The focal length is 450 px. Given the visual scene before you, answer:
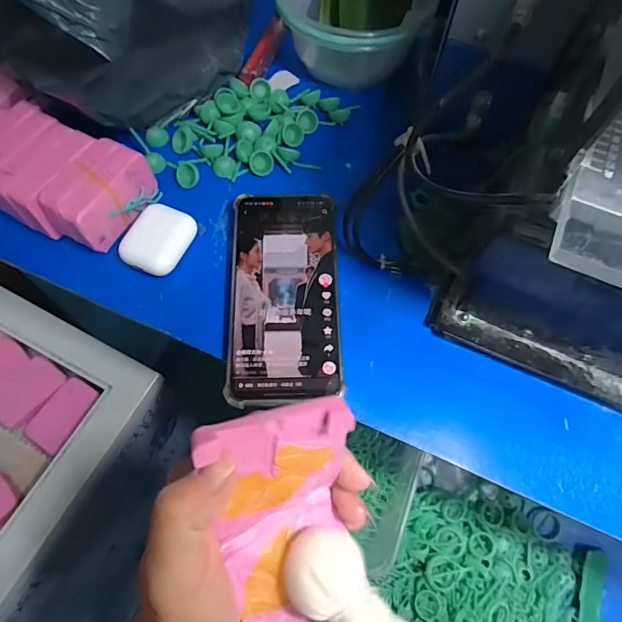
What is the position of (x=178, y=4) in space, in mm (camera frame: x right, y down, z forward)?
(-89, -207, 305)

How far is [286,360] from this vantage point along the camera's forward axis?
0.298m

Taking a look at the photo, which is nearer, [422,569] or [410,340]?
[410,340]

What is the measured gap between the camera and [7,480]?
43.5 centimetres

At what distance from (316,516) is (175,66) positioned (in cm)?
36.0

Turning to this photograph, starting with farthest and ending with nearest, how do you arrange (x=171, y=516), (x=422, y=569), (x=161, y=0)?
(x=422, y=569) > (x=161, y=0) > (x=171, y=516)

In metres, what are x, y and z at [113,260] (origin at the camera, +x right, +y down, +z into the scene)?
(-0.145, -0.037, 0.332)

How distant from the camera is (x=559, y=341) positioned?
0.295m

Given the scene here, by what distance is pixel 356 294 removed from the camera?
328mm

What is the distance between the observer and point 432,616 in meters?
0.358

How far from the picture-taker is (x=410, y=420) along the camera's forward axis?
0.299m

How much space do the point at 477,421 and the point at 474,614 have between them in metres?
0.176

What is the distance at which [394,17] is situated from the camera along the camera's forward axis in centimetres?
39.8

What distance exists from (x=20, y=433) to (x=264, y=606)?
1.204 feet

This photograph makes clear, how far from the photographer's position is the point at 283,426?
189 millimetres

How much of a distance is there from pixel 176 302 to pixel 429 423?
19.6 centimetres

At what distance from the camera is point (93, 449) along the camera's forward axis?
42.3 centimetres

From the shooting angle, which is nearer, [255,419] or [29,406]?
[255,419]

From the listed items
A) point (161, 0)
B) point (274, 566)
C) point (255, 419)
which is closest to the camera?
point (255, 419)

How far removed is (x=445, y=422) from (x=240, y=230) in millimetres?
199

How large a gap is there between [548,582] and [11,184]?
0.514 m

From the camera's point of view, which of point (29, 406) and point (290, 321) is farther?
point (29, 406)

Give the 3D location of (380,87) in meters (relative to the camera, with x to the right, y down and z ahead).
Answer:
(0.065, -0.208, 0.421)
